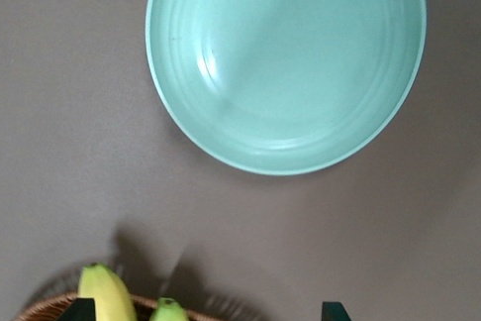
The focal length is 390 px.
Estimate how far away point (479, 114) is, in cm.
31.9
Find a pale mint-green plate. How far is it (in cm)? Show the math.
Pixel: (285, 40)
Edges: (147, 55), (421, 55)
Size in the image = 421 - 147 = 274 px
Real size ≈ 19.5 cm
Distance = focal length × real size / size in the image = 390 × 19.5 / 274 = 27.8 cm
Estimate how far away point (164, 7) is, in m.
0.27
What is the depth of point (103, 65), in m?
0.30
